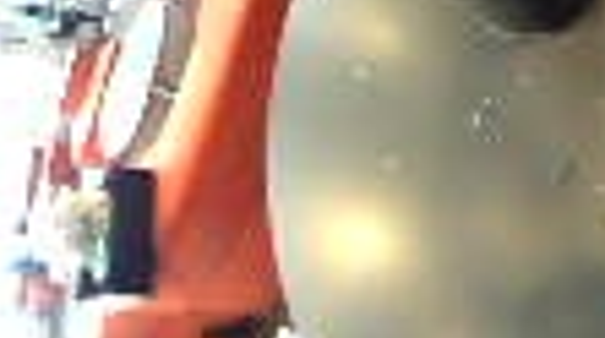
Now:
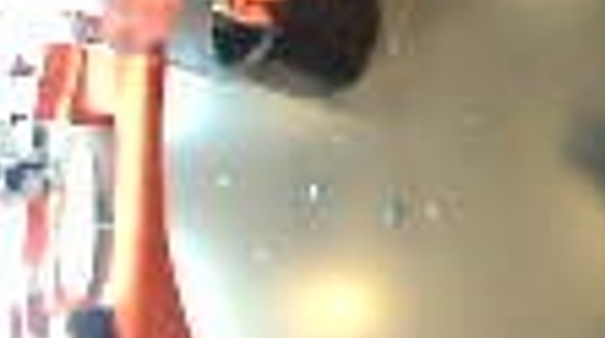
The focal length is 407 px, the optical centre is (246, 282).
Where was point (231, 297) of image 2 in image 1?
[334, 196]
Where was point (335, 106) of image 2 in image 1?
[528, 46]
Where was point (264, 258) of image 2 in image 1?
[392, 167]
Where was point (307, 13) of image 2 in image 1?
out of view
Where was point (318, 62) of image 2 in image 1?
out of view
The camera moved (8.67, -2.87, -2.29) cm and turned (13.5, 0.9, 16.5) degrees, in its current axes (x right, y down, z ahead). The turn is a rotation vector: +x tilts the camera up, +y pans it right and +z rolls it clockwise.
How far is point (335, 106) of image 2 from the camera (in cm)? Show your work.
Match in image 1: (528, 46)
Lens distortion: too large to triangulate
Estimated depth ≈ 31.6 cm
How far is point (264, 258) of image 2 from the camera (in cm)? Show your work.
Match in image 1: (392, 167)
Lens distortion: too large to triangulate
Estimated depth ≈ 39.9 cm
